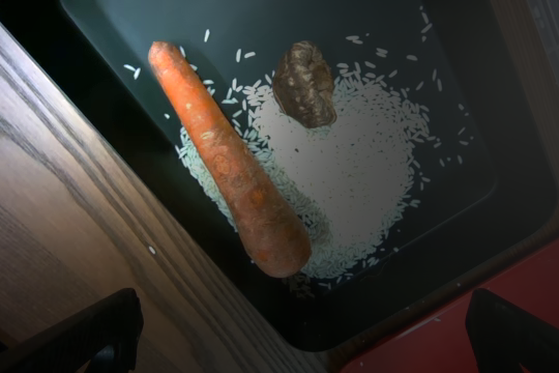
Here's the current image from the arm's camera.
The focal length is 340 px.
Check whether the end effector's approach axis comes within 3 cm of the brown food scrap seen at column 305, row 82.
No

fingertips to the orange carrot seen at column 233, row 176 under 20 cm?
Yes

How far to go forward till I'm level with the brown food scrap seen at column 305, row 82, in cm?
9.6

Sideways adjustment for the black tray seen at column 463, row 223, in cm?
10.7 right

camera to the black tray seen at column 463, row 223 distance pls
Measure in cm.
22.8

